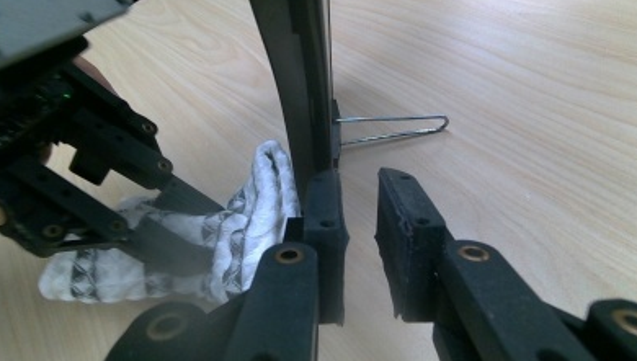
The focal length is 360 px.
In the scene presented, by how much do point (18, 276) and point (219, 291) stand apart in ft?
0.576

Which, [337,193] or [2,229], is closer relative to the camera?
[337,193]

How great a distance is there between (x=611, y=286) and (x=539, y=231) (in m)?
0.036

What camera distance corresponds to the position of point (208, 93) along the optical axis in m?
0.310

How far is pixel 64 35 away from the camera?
0.113 metres

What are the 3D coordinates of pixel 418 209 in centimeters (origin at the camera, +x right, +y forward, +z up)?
(2.3, 8.0, -0.7)

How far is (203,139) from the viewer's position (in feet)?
0.913

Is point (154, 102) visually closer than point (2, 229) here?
No

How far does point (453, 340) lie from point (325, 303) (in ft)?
0.090

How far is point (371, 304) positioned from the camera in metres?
0.178

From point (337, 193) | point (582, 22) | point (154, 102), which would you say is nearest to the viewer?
point (337, 193)

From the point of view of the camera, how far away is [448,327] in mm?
72

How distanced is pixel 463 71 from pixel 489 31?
0.048 m

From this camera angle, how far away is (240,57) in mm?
328

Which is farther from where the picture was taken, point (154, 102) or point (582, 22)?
point (154, 102)

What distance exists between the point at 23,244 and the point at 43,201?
0.057ft

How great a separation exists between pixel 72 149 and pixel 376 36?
0.921ft

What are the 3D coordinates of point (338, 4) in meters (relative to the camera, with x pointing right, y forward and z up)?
(0.020, 0.339, 0.170)

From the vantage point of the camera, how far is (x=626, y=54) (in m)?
0.224

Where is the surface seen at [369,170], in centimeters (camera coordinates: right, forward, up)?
(3.3, 22.4, 0.6)

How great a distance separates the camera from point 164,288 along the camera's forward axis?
0.188 metres

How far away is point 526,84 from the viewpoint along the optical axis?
0.758 ft

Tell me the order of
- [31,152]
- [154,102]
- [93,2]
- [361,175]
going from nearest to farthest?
1. [93,2]
2. [31,152]
3. [361,175]
4. [154,102]
